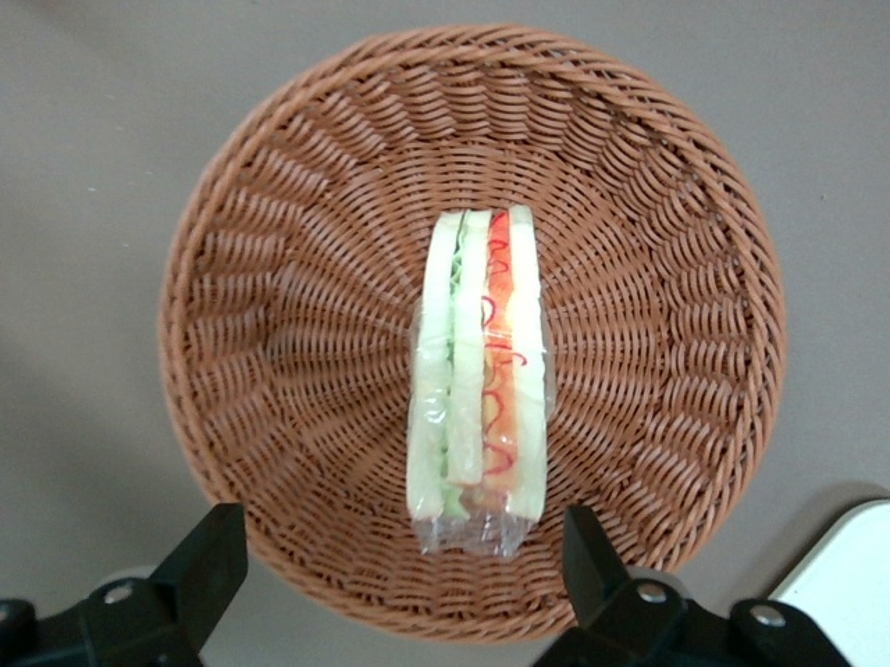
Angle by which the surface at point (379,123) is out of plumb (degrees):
27 deg
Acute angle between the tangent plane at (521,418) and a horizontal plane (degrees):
44 deg
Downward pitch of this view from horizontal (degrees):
82 deg
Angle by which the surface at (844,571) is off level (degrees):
17 deg
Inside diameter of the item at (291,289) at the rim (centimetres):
27.3 cm
